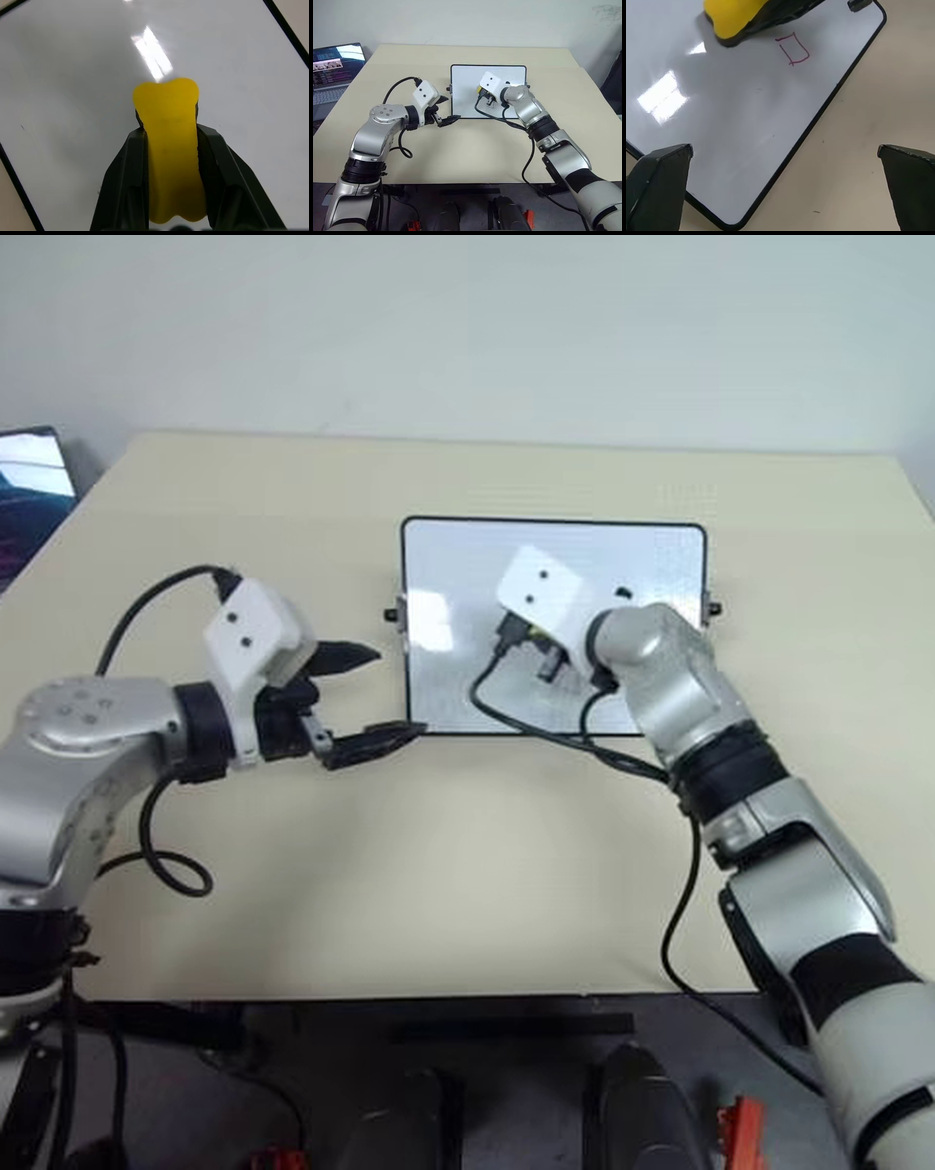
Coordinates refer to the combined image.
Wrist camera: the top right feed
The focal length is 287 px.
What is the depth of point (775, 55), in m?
0.228
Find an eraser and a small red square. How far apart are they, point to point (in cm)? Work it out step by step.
Eraser: at (746, 9), depth: about 19.4 cm
Small red square: at (792, 48), depth: about 23.7 cm
Gap across the image: about 3.9 cm
Depth gap = 23.7 - 19.4 = 4.3 cm
Straight-line distance = sqrt(gap across the image^2 + depth gap^2) = sqrt(3.9^2 + 4.3^2) = 5.8 cm
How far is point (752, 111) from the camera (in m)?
0.209
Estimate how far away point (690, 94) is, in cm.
19.3
